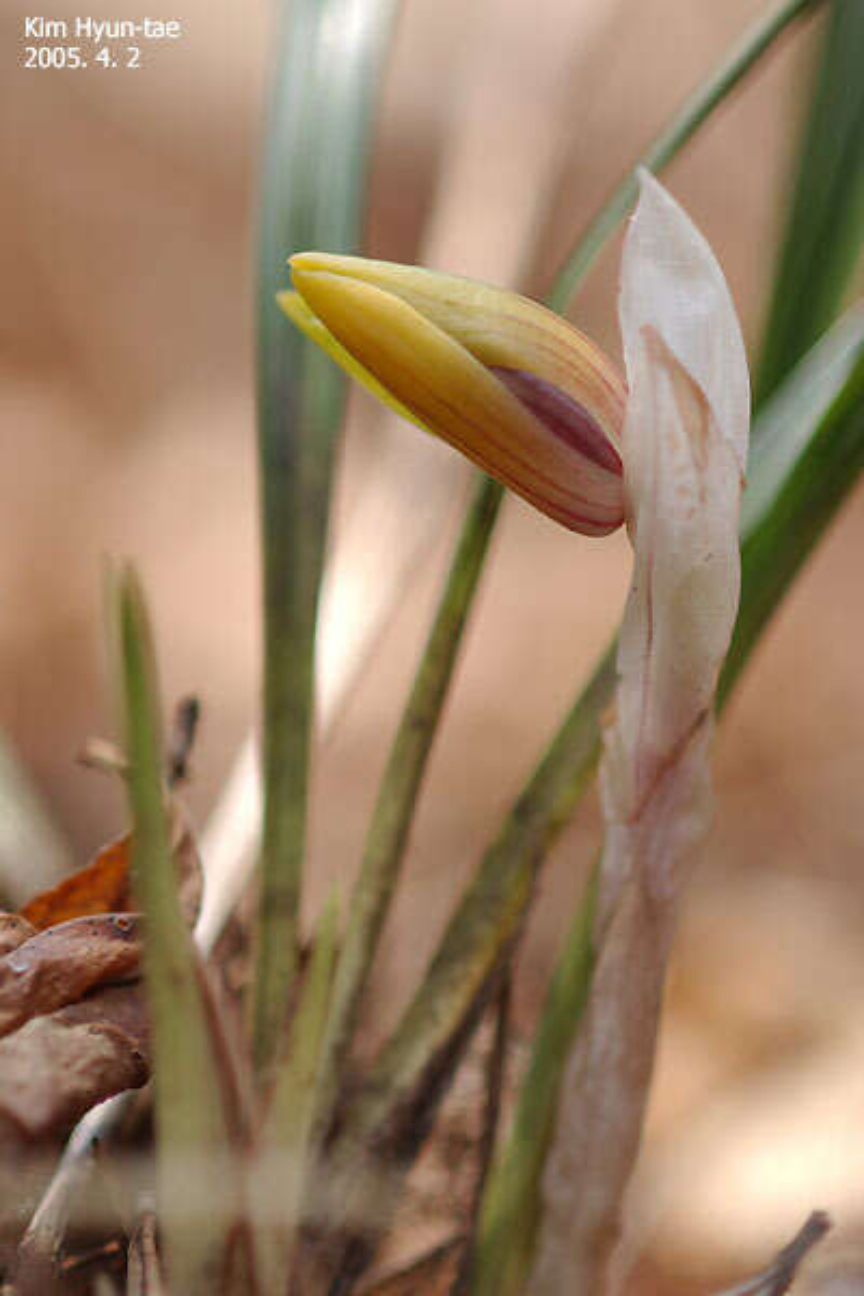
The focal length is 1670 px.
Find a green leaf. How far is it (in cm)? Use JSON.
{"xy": [405, 776], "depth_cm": 14.1}
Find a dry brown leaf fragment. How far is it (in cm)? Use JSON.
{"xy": [87, 888], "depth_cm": 13.1}
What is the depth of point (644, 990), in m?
0.122
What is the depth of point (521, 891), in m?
0.144
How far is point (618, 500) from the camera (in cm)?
11.5
